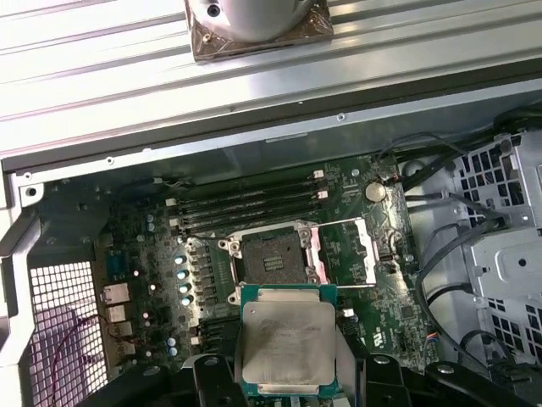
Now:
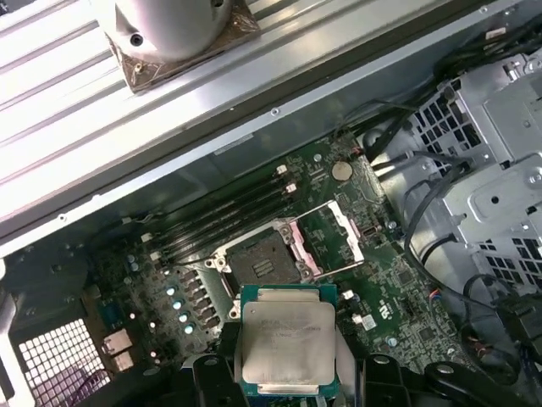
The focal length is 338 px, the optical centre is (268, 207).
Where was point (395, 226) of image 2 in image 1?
[412, 260]
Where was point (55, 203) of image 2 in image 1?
[107, 144]
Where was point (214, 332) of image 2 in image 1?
[209, 311]
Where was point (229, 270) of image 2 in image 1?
[240, 256]
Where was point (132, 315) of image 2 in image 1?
[136, 273]
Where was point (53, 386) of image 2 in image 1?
[51, 317]
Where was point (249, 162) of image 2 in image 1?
[290, 158]
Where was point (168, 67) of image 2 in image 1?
[235, 45]
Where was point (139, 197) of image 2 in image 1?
[180, 161]
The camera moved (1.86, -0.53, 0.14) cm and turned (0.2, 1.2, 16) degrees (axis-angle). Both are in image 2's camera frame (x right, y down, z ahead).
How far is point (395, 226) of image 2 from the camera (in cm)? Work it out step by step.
Same point in image 1: (412, 260)
Lens distortion: small
Corrected for the turn = (412, 260) rotated by (-0.2, -1.2, -16) degrees = (413, 220)
Disparity in x = 413 − 395 = 18 px
Pixels from centre = 413 − 268 = 145 px
Depth = (focal length × move right − pixels from centre × move ahead) / disparity = (338 × 1.86 − 145 × 0.14) / 18 = (628.68 − 20.3) / 18 = 608.38 / 18 = 33.8 cm
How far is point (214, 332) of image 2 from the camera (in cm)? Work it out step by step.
Same point in image 1: (209, 311)
Lens distortion: small
Corrected for the turn = (209, 311) rotated by (-0.2, -1.2, -16) degrees = (233, 326)
Disparity in x = 233 − 214 = 19 px
Pixels from centre = 233 − 268 = -35 px
Depth = (focal length × move right − pixels from centre × move ahead) / disparity = (338 × 1.86 − (-35) × 0.14) / 19 = (628.68 − (-4.9)) / 19 = 633.58 / 19 = 33.3 cm
